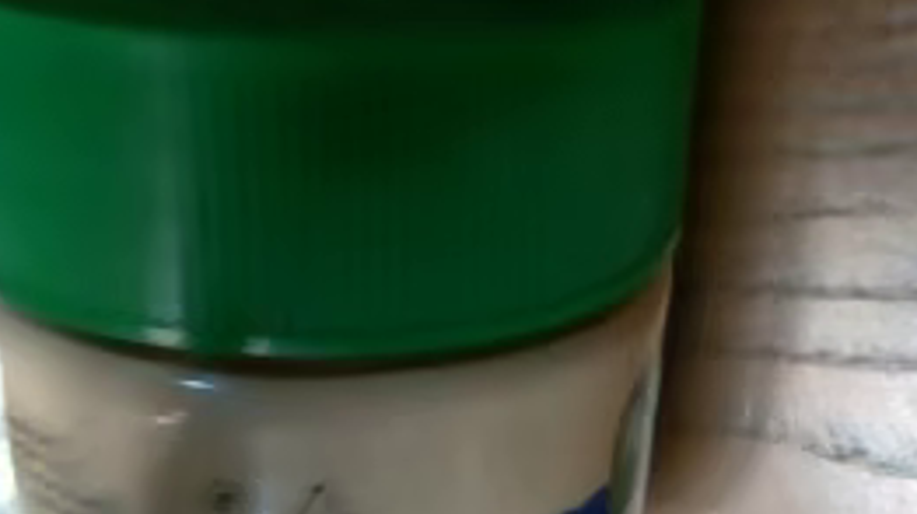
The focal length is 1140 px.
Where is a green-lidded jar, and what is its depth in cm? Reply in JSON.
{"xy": [313, 113], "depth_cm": 7.4}
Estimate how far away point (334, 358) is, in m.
0.082
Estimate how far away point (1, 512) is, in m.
0.128
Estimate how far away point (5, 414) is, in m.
0.095
